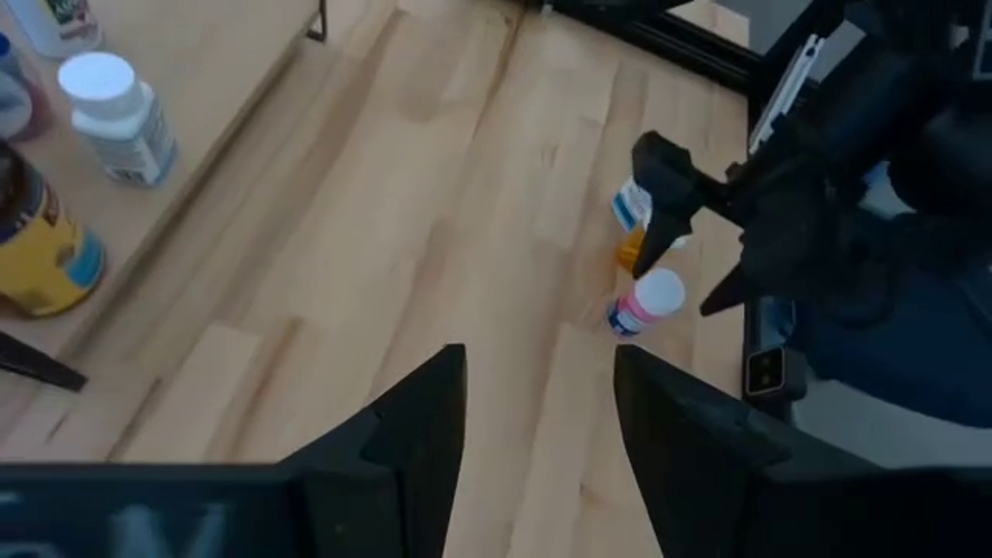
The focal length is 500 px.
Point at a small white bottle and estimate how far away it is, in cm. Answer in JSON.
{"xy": [118, 121], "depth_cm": 31.9}
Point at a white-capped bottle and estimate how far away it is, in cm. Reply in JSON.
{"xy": [70, 39], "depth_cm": 38.4}
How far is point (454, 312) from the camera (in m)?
0.447
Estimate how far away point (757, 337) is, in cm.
52.4
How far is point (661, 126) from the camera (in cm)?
63.3
